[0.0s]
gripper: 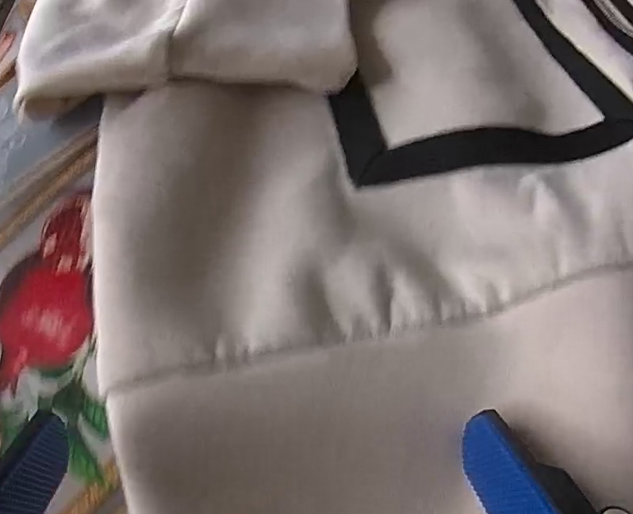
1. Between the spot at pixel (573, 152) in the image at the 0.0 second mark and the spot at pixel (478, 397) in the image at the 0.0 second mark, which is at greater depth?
When the spot at pixel (573, 152) in the image at the 0.0 second mark and the spot at pixel (478, 397) in the image at the 0.0 second mark are compared by camera distance, the farther is the spot at pixel (573, 152) in the image at the 0.0 second mark.
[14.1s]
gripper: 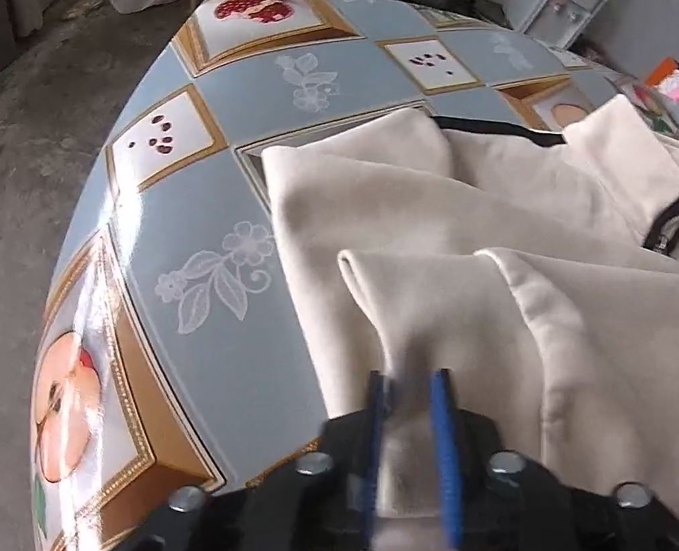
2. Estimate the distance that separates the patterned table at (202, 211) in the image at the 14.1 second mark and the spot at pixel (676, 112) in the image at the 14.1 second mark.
The vector from the patterned table at (202, 211) in the image at the 14.1 second mark to the spot at pixel (676, 112) in the image at the 14.1 second mark has a length of 59.7 cm.
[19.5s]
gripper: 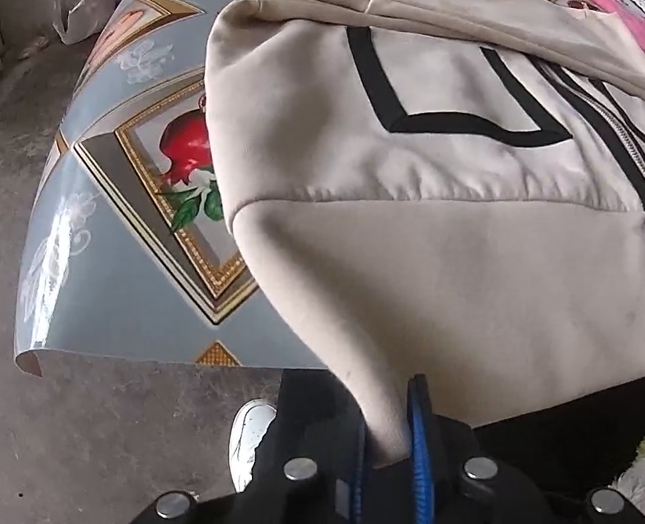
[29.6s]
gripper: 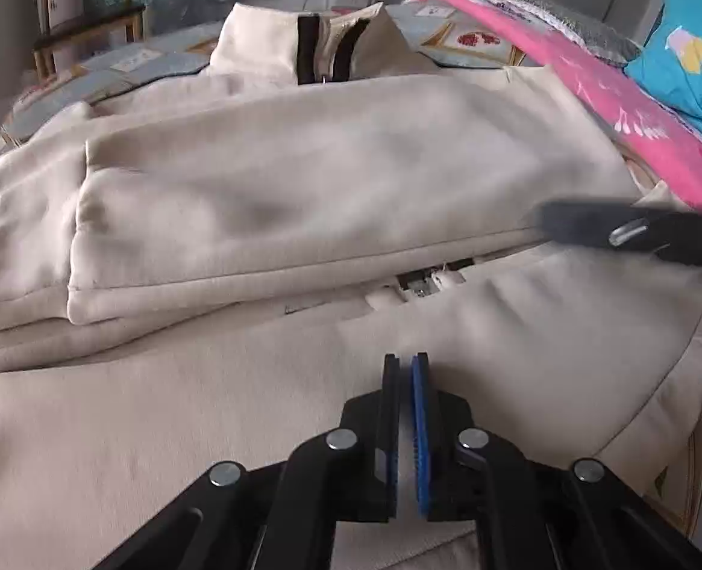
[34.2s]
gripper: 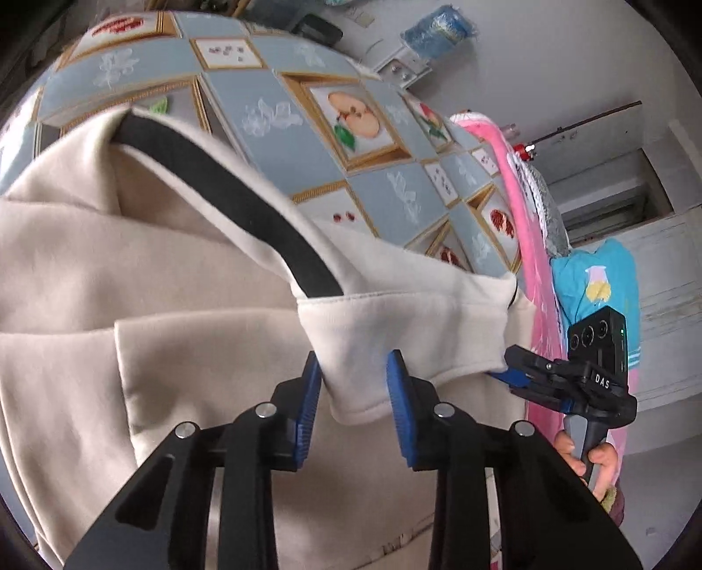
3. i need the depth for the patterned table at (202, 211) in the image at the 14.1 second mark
The distance between the camera and the patterned table at (202, 211) in the image at the 14.1 second mark comes out to 18.1 cm.
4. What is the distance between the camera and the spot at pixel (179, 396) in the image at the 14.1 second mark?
Along the camera's viewing axis, the spot at pixel (179, 396) in the image at the 14.1 second mark is 14.5 cm out.
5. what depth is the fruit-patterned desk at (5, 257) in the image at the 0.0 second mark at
From the lens, the fruit-patterned desk at (5, 257) in the image at the 0.0 second mark is about 15.2 cm away.
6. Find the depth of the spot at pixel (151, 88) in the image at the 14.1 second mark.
The picture puts the spot at pixel (151, 88) in the image at the 14.1 second mark at a depth of 22.4 cm.
